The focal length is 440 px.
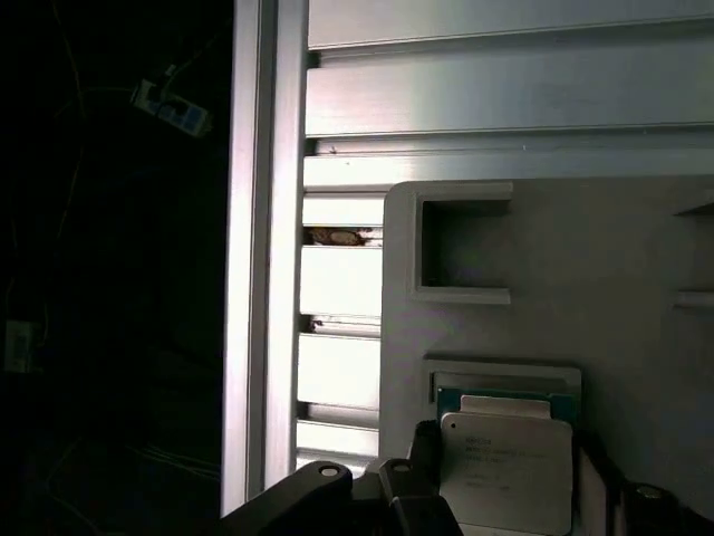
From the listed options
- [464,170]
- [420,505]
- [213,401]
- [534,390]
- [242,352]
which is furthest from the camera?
[213,401]

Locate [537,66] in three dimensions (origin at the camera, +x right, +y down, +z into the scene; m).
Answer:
(0.073, -0.084, 0.176)

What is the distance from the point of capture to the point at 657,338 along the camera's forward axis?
16.1 centimetres

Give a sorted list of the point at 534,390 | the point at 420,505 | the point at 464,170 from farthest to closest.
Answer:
the point at 464,170
the point at 534,390
the point at 420,505

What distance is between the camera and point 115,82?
1.156 metres

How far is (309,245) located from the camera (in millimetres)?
201

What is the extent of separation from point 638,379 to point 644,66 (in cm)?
11.9

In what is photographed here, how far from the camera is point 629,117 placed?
16.8cm

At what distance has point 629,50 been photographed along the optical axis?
0.552 feet

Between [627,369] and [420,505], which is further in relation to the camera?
[627,369]

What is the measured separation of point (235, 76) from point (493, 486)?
0.668ft

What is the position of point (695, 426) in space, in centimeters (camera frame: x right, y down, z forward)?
(12.4, 5.4, 15.9)

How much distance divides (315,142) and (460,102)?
0.065m

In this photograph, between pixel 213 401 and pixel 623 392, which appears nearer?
pixel 623 392

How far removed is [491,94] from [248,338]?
15.0 centimetres

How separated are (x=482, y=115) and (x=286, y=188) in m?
0.090

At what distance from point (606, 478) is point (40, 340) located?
4.779 feet

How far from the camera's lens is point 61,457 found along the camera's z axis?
1.219 meters

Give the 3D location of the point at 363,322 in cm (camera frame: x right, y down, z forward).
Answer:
(0.4, 2.0, 19.4)

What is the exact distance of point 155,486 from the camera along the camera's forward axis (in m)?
1.151

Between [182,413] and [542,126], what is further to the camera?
[182,413]

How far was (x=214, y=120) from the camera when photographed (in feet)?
3.593

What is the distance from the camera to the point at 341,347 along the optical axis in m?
0.196
